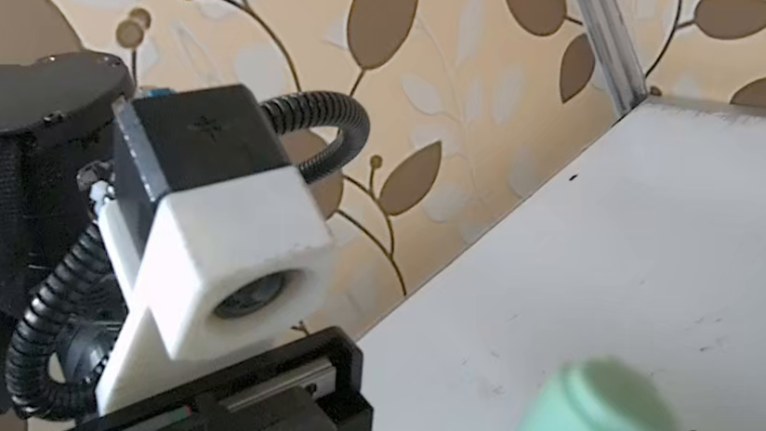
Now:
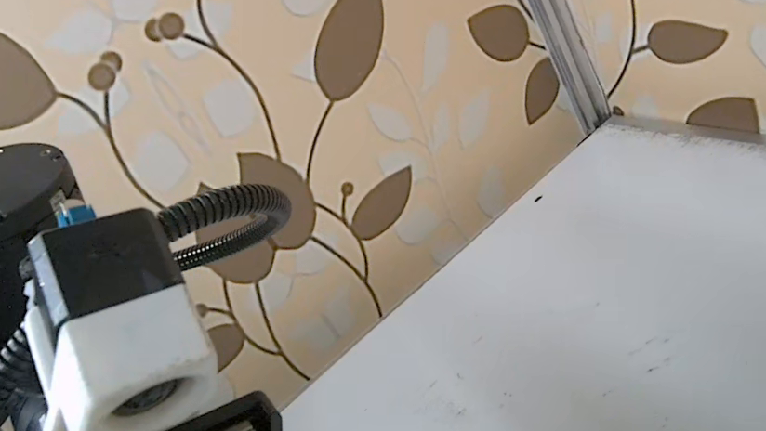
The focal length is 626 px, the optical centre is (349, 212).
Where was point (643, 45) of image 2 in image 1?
[689, 19]
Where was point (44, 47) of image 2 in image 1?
[71, 1]
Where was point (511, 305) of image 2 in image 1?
[548, 283]
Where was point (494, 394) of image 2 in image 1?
[532, 372]
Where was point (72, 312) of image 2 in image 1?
[172, 185]
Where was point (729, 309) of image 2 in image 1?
out of view
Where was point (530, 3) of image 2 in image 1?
out of view
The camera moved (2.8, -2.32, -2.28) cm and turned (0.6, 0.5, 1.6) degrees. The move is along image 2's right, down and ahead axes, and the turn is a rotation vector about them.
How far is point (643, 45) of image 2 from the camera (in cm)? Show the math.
Same point in image 1: (689, 19)
Lens distortion: small, but non-square pixels can throw off triangulation
Estimated depth ~ 76.1 cm
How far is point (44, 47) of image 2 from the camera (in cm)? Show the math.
Same point in image 1: (71, 1)
Lens distortion: small, but non-square pixels can throw off triangulation
Estimated depth ~ 65.2 cm
